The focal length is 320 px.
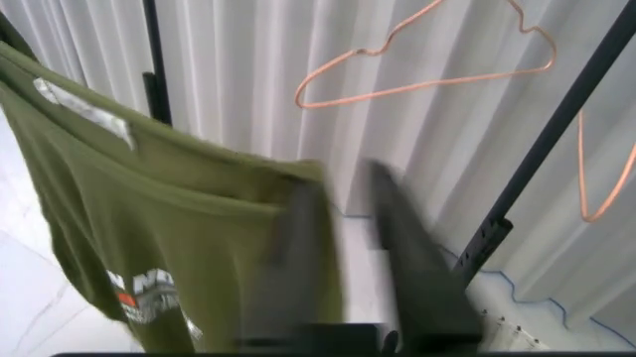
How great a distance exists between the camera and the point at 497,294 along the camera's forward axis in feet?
4.22

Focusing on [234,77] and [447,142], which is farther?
[234,77]

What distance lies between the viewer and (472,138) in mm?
1026

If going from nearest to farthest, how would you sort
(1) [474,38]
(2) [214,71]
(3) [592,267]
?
(1) [474,38] → (3) [592,267] → (2) [214,71]

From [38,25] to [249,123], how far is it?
4.330ft

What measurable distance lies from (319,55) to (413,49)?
32.3 cm

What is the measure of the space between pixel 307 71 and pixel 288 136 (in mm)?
312

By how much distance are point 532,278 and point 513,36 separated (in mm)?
887

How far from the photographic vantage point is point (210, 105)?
1512 mm

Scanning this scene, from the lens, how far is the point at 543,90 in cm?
89.3

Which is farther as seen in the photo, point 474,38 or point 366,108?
point 366,108

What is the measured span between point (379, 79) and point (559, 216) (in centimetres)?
77.3

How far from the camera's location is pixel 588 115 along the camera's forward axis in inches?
34.23

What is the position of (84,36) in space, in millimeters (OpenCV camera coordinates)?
(-1163, -714, 1579)

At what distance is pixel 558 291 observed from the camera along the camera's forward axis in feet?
3.91

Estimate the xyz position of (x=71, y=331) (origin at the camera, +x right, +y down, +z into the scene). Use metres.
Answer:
(-0.731, 0.462, 0.932)

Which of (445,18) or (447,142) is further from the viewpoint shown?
(447,142)

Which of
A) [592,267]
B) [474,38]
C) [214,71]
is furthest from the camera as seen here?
[214,71]

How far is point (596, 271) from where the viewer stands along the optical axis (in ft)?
3.53

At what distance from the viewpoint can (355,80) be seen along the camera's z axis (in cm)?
115.4

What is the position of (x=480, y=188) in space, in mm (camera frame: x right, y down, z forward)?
(592, 41, 1136)

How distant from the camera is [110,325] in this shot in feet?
3.15

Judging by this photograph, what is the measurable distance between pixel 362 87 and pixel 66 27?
5.040 feet
